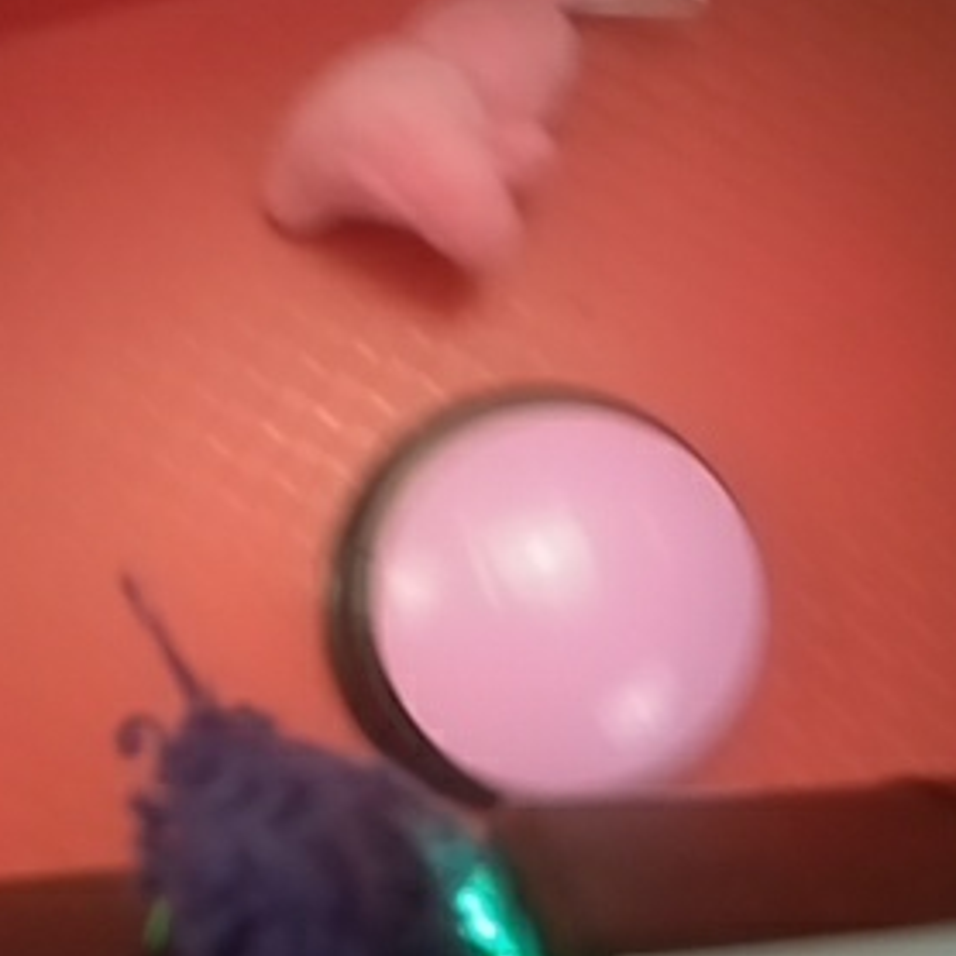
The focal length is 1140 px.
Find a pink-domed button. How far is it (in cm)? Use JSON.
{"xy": [548, 637], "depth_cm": 20.6}
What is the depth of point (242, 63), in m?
0.246
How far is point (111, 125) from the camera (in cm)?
24.4
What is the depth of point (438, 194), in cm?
20.8
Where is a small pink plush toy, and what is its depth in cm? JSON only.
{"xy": [421, 132], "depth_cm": 20.6}
